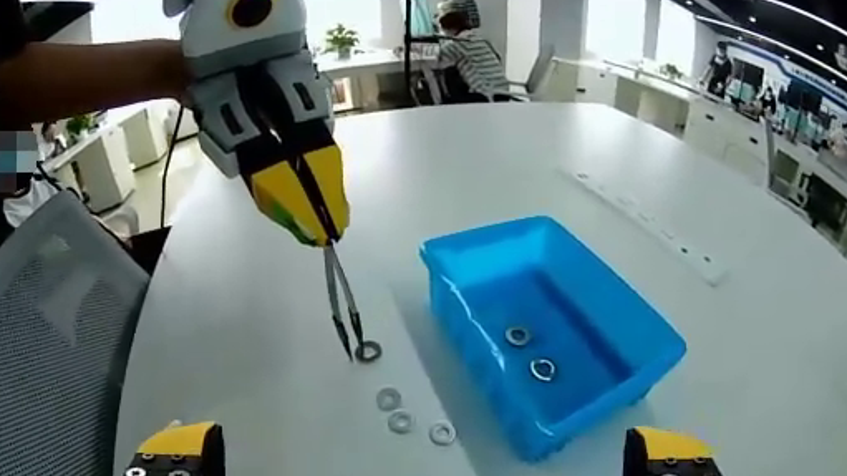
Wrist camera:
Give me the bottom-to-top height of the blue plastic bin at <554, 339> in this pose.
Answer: 0.053 m.
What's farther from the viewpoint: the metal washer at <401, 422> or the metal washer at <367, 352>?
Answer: The metal washer at <367, 352>.
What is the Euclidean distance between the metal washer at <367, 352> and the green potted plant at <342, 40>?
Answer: 3.170 m.
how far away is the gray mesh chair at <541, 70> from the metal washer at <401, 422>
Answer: 2.246 m.
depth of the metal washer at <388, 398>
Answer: 0.215 m.
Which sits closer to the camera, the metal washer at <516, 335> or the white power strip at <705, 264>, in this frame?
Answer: The metal washer.
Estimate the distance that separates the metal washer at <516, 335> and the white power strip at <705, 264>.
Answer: 0.275 m.
